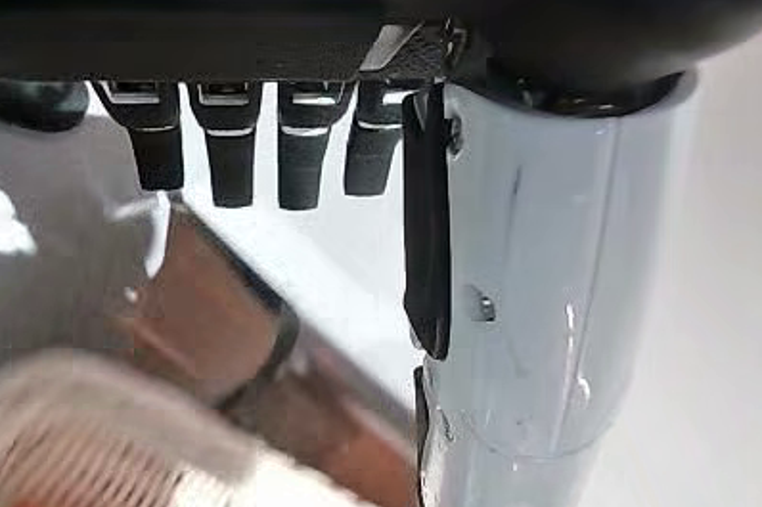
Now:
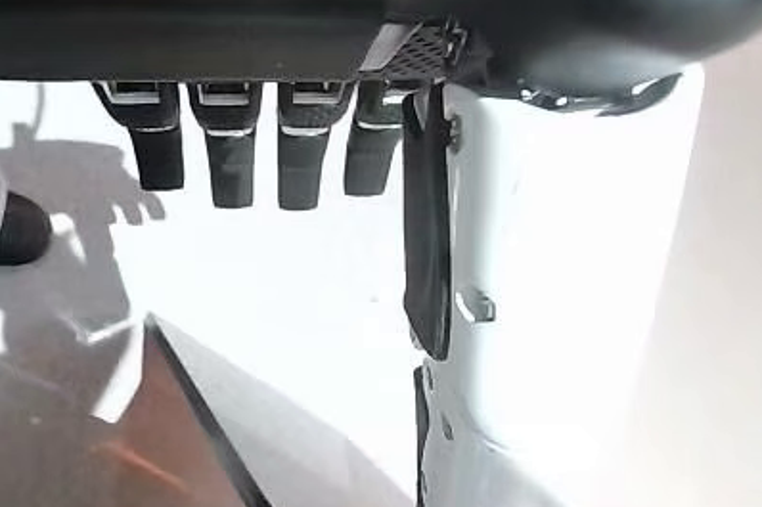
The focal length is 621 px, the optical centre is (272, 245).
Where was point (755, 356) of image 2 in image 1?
out of view
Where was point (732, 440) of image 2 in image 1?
[745, 411]
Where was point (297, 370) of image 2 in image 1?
[317, 273]
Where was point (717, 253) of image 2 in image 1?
[751, 221]
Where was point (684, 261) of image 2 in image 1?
[717, 224]
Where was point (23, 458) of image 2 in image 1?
[43, 318]
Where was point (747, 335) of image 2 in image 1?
out of view
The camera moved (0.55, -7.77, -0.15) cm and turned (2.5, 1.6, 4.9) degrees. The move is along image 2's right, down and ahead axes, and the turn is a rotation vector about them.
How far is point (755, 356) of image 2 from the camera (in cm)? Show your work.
In image 1: out of view, so can't triangulate
Depth by eye ~ 113.2 cm
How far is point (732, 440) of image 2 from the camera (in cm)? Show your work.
In image 1: (745, 411)
Lens distortion: small
Corrected for the turn = (745, 411) rotated by (-2.5, -1.6, -4.9) degrees = (737, 396)
Parallax in y = 396 - 440 = -44 px
Pixels from centre = 396 - 245 = 151 px
Depth = (focal length * move down - pixels from centre * move ahead) / parallax = (621 * (-7.77) - 151 * (-0.15)) / (-44) = (-4825.17 - (-22.65)) / (-44) = -4802.52 / (-44) = 109.1 cm
